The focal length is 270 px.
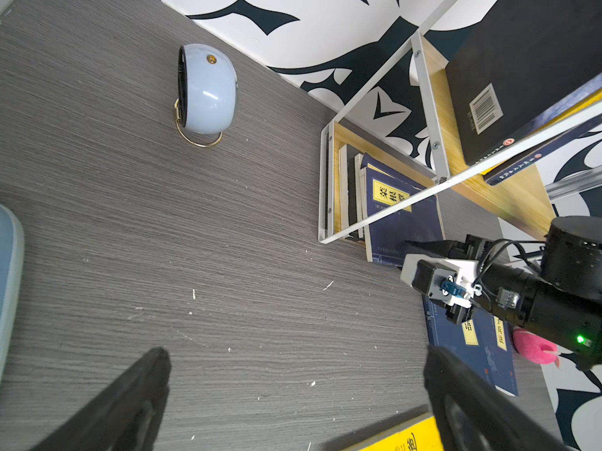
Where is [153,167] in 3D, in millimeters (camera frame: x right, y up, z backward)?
(-169, 63, -300)

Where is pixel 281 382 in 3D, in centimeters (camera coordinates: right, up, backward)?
(-2.3, -16.7, -31.3)

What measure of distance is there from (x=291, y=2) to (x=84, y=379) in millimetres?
507

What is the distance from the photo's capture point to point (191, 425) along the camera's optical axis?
253 millimetres

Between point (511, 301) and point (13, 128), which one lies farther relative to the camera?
point (511, 301)

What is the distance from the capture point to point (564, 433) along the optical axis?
0.689 metres

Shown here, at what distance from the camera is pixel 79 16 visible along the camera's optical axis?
0.986 feet

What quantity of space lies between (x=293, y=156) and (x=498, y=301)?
322 millimetres

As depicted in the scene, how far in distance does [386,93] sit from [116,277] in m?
0.544

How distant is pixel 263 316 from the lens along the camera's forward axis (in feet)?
1.061

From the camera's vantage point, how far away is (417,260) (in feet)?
0.975

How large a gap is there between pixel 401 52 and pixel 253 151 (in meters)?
0.235

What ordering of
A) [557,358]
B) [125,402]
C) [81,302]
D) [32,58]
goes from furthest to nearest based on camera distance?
[557,358], [32,58], [81,302], [125,402]

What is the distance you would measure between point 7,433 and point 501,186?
484mm

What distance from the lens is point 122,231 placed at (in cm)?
26.5

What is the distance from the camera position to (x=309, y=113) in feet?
1.592

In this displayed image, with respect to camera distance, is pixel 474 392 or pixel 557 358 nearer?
pixel 474 392

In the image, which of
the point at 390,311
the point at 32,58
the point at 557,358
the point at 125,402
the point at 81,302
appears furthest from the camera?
the point at 557,358

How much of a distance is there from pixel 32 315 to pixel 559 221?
48.5 centimetres

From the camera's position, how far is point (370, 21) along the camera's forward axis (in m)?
0.426

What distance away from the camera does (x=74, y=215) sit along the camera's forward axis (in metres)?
0.246

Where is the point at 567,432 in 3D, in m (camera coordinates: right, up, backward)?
(0.643, -0.469, -0.685)

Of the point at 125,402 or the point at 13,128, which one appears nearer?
the point at 125,402
